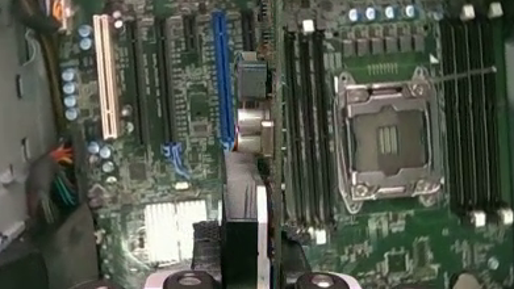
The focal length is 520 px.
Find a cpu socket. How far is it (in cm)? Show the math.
Pixel: (385, 120)
Edges: (381, 82), (391, 198)
Size in pixels = √((391 − 381)² + (198 − 82)²) = 116 px
True size ≈ 8.4 cm
Depth = focal length × true size / size in pixels = 520 × 8.4 / 116 = 37.7 cm
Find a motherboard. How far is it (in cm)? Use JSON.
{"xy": [397, 155], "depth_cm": 37.3}
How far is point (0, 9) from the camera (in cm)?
28.9
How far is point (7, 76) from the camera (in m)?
0.293
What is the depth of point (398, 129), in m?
0.372
